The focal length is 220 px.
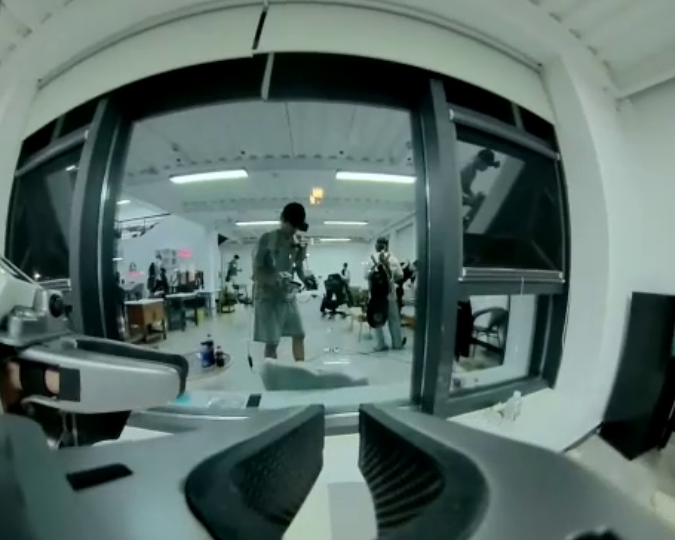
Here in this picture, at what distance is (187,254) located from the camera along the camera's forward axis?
4567 mm

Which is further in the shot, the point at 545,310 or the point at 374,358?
the point at 374,358

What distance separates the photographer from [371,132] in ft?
8.71

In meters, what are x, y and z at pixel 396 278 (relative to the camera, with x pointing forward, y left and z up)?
(3.163, -0.855, -0.108)

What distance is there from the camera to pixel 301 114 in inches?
90.60

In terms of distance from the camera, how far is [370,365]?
2.58 metres

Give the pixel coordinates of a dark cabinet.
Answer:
(647, 368)

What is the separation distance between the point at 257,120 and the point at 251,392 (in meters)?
2.77

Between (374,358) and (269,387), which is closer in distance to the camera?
(269,387)

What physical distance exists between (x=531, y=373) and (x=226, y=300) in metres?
5.41

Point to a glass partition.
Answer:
(290, 264)

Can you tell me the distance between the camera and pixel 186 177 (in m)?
2.80

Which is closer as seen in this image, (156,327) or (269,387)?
(269,387)

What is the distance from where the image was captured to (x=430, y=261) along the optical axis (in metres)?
0.97

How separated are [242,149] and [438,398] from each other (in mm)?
3563

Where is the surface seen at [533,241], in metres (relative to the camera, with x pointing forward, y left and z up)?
(0.994, -1.062, 0.189)

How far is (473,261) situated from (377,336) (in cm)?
258.0

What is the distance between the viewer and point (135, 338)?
2.91 m

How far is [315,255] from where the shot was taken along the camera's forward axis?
16.706 ft
